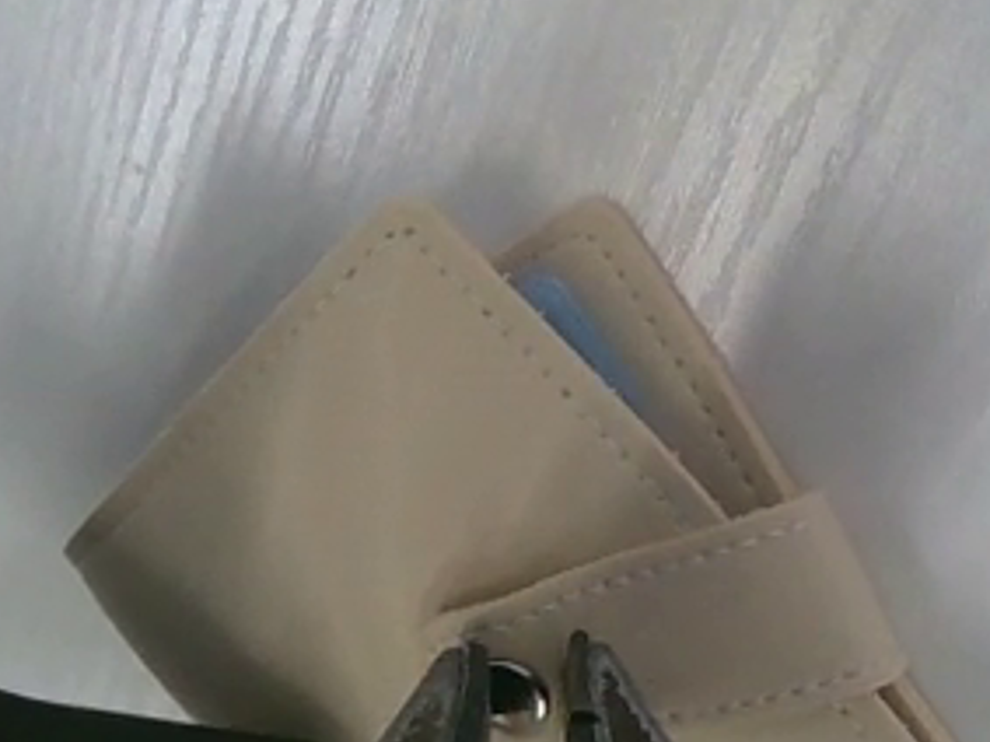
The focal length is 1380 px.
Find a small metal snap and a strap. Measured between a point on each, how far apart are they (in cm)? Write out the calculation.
Small metal snap: at (515, 687), depth: about 15.3 cm
Strap: at (750, 614), depth: about 14.3 cm
Difference across the image: about 2.6 cm
Depth difference = 15.3 - 14.3 = 1.0 cm
Distance = sqrt(difference across the image^2 + depth difference^2) = sqrt(2.6^2 + 1.0^2) = 2.8 cm
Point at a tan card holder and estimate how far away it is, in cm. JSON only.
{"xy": [407, 474], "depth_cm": 15.3}
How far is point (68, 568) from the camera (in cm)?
18.6
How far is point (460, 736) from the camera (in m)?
0.113
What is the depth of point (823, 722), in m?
0.149
